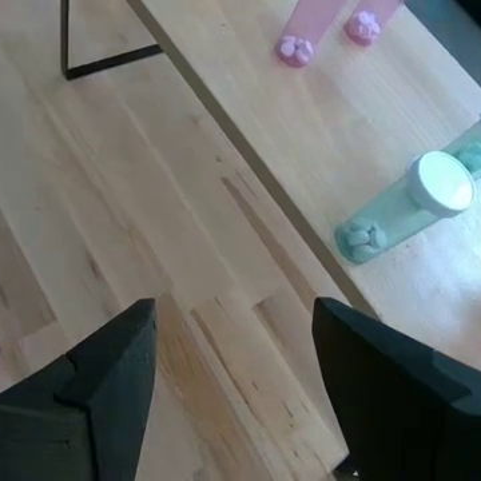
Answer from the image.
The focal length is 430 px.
1. Suppose the pink bottle at pixel column 301, row 51 is pushed on its left side, camera view. Does it slide toward the white cap at pixel column 440, row 178?
Yes.
2. Suppose one were moved onto the camera's line of sight to the other, both keeping their distances. Which of the white cap at pixel column 440, row 178 or the pink bottle at pixel column 301, row 51 would be blocked?
The pink bottle.
3. Between the white cap at pixel column 440, row 178 and the pink bottle at pixel column 301, row 51, which would min() with key set to pixel x return, the white cap at pixel column 440, row 178 or the pink bottle at pixel column 301, row 51?
The pink bottle.
4. Picture a shutter sliding up over the image from the bottom. Which gets covered first: the pink bottle at pixel column 301, row 51 or the white cap at pixel column 440, row 178?
The white cap.
